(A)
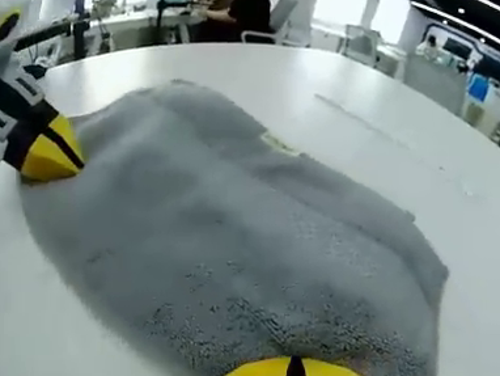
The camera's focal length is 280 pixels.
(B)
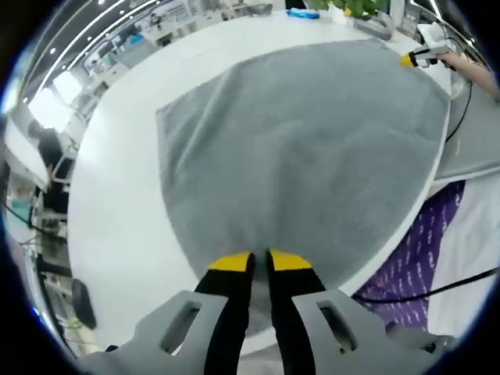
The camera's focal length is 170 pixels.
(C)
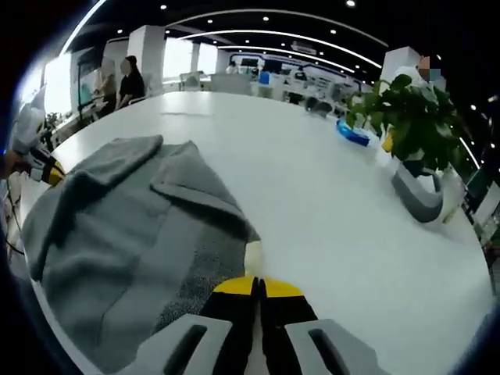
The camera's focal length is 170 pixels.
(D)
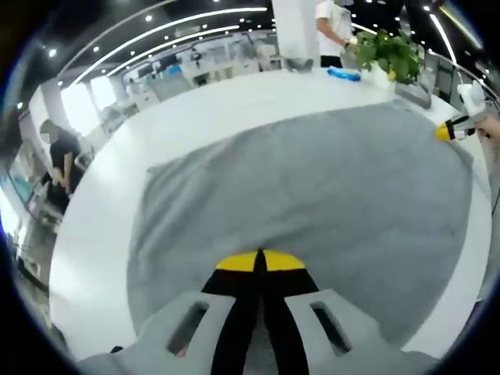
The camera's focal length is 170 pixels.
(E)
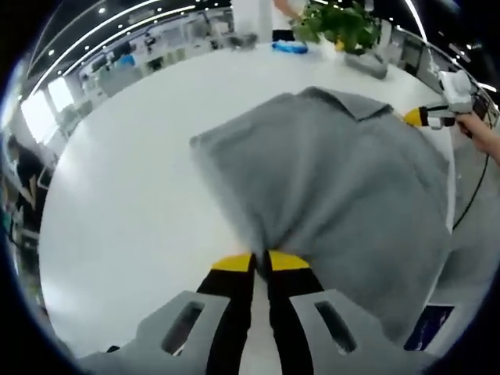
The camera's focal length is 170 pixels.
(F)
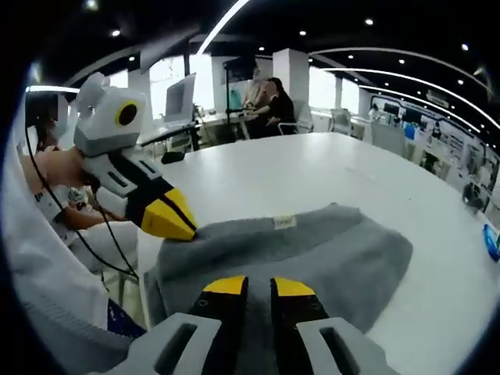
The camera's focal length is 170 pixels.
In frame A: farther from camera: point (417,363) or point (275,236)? Point (275,236).
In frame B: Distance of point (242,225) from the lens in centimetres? 14.3 centimeters.
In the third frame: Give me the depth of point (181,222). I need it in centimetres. 14.0 centimeters.
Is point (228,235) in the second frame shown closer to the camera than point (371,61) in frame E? Yes.
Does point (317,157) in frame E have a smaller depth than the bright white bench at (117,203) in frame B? Yes.
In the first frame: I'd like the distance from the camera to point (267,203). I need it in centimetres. 16.7 centimeters.
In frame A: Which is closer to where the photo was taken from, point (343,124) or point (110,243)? Point (110,243).
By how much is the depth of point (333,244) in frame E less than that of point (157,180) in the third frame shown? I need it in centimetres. 5.2 centimeters.
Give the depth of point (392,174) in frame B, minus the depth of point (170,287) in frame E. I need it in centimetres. 2.1 centimeters.
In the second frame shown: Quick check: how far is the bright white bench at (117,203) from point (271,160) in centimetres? 23.4 centimeters.
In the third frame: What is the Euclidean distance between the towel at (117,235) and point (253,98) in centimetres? 88.4 centimeters.
